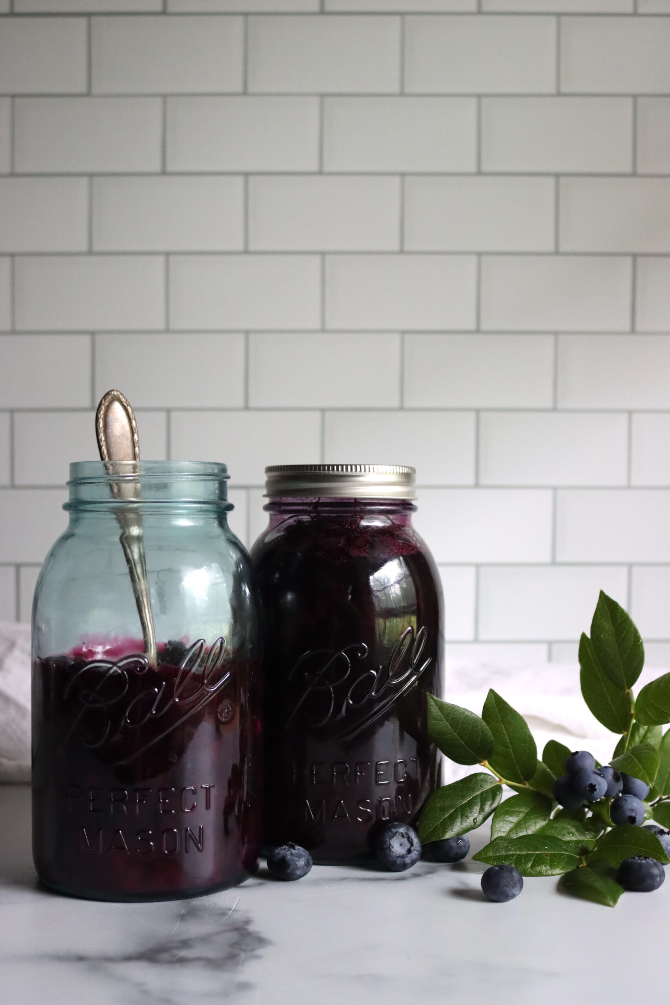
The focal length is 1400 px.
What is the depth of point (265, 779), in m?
0.803
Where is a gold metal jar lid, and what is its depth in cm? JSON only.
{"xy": [342, 480], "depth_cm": 79.3}
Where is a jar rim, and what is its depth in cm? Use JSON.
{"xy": [144, 470], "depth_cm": 74.9}
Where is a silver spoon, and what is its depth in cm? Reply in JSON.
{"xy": [128, 518], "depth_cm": 75.3}
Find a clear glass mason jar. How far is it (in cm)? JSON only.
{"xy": [135, 715], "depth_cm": 72.8}
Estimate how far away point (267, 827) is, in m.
0.807
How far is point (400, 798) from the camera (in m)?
0.801
